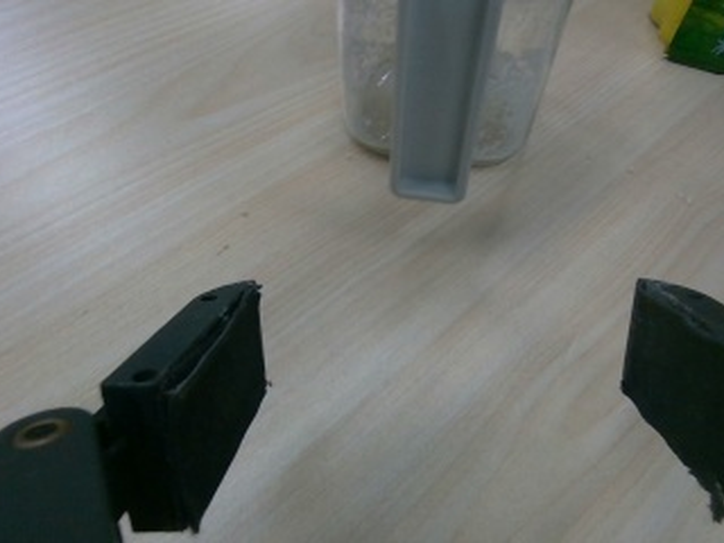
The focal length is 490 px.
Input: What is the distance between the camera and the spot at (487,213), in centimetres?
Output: I'd estimate 16.9 cm.
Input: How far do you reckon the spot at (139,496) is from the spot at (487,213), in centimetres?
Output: The distance is about 13.5 cm.
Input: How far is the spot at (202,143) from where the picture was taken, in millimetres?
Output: About 191 mm.
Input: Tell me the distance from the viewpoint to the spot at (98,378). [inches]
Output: About 5.5 in.
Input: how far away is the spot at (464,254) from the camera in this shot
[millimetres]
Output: That's 160 mm.
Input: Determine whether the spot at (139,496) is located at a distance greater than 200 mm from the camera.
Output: No
